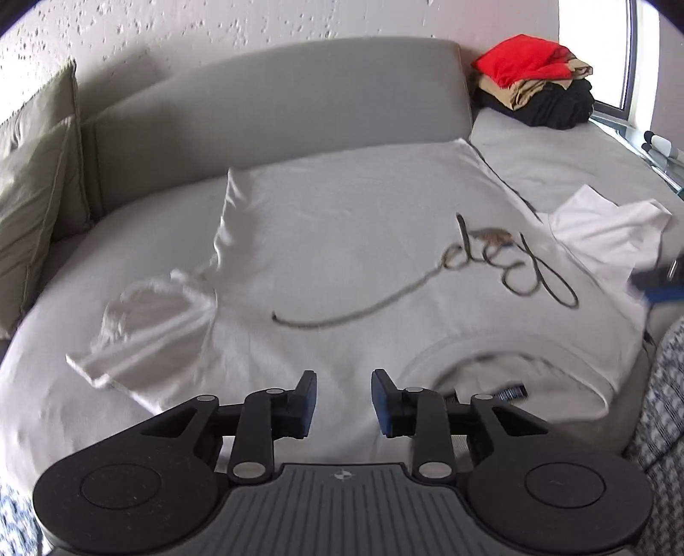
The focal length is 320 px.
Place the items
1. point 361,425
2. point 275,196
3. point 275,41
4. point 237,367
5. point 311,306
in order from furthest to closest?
point 275,41 > point 275,196 > point 311,306 > point 237,367 > point 361,425

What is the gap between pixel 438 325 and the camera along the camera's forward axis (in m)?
0.230

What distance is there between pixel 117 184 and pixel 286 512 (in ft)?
2.614

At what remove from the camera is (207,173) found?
0.574 m

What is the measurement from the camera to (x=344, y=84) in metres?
0.516

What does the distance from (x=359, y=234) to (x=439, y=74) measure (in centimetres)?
45.5

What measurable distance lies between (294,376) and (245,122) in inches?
21.58

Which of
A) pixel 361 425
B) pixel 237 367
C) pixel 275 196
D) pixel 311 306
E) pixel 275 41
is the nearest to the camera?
pixel 361 425

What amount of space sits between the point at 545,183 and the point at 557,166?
0.041 m

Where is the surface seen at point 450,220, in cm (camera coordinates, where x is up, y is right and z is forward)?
(9.6, 12.5, 35.5)

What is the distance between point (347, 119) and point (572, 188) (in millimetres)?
421

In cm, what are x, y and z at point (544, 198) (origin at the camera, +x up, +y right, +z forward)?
(14.4, 27.9, 36.7)

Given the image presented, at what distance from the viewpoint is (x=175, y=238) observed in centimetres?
39.6

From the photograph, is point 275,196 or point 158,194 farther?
point 158,194

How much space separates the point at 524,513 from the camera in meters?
0.043

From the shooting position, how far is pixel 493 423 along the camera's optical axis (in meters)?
0.077

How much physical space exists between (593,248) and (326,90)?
532 mm

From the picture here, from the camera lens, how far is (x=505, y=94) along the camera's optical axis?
460 mm

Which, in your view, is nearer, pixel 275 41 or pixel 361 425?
pixel 361 425

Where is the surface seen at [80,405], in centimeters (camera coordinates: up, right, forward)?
(-9.1, -23.2, 19.6)

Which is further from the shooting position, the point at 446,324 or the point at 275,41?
the point at 275,41

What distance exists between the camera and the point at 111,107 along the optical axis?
0.504 m

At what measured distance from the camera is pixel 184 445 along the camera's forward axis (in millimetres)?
66
